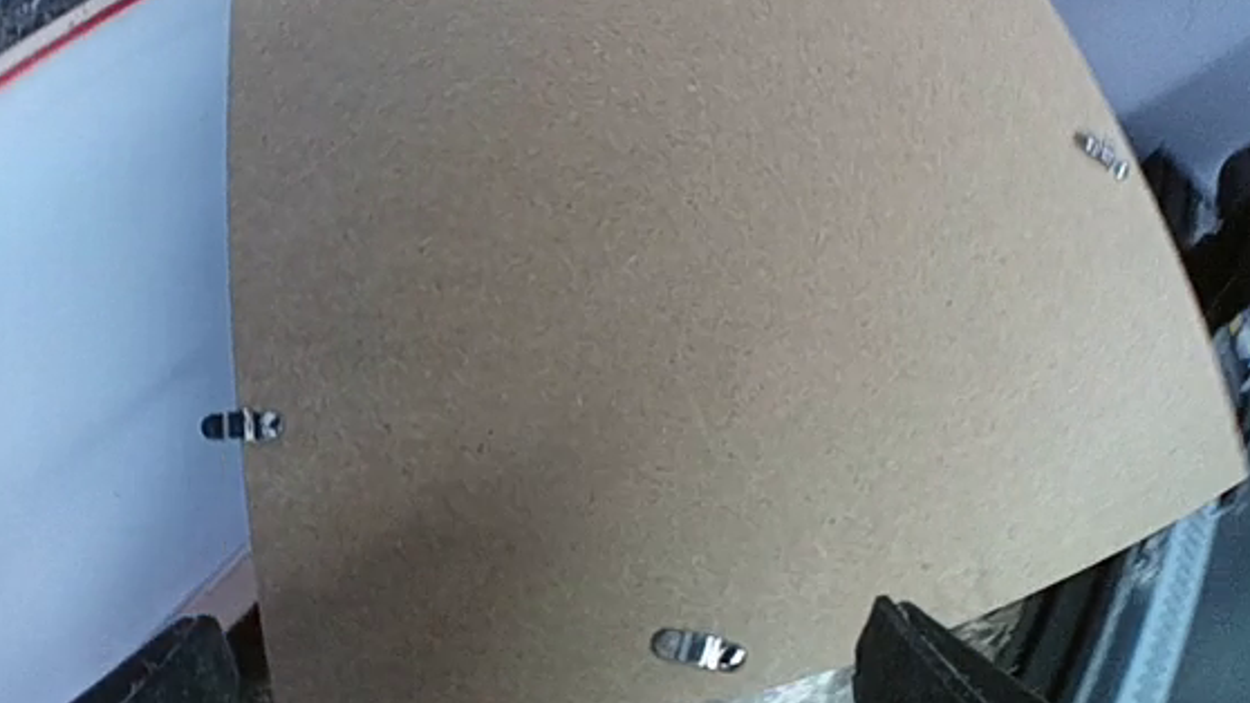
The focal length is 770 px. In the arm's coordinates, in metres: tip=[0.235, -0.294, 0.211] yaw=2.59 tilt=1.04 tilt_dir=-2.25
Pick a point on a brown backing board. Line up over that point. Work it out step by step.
Brown backing board: at (691, 276)
Going straight down, the gripper lands at: (479, 691)
Gap right in the image ≈ 0.048 m
Gap up in the image ≈ 0.097 m
Image right, in the arm's axes = (cos(yaw), sin(yaw)) = (cos(2.59), sin(2.59)) = (-0.852, 0.524)
Image up, in the arm's axes = (-sin(yaw), cos(yaw)) = (-0.524, -0.852)
Move = gap right × image right + gap up × image up = 0.048 × (-0.852, 0.524) + 0.097 × (-0.524, -0.852) = (-0.092, -0.057) m
Target = tip + move = (0.235, -0.294) + (-0.092, -0.057) = (0.143, -0.351) m
Length of the move = √((-0.092)² + (-0.057)²) = 0.108 m
Already lined up (within 0.02 m)? 0.108 ≥ 0.02, so no
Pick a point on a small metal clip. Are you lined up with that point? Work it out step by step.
Small metal clip: at (711, 652)
Going straight down, the gripper lands at: (479, 691)
Gap right in the image ≈ 0.051 m
Gap up in the image ≈ 0.007 m
Image right, in the arm's axes = (cos(yaw), sin(yaw)) = (cos(2.59), sin(2.59)) = (-0.852, 0.524)
Image up, in the arm's axes = (-sin(yaw), cos(yaw)) = (-0.524, -0.852)
Move = gap right × image right + gap up × image up = 0.051 × (-0.852, 0.524) + 0.007 × (-0.524, -0.852) = (-0.047, 0.021) m
Target = tip + move = (0.235, -0.294) + (-0.047, 0.021) = (0.188, -0.273) m
Length of the move = √((-0.047)² + 0.021²) = 0.051 m
Lined up (within 0.02 m)? 0.051 ≥ 0.02, so no
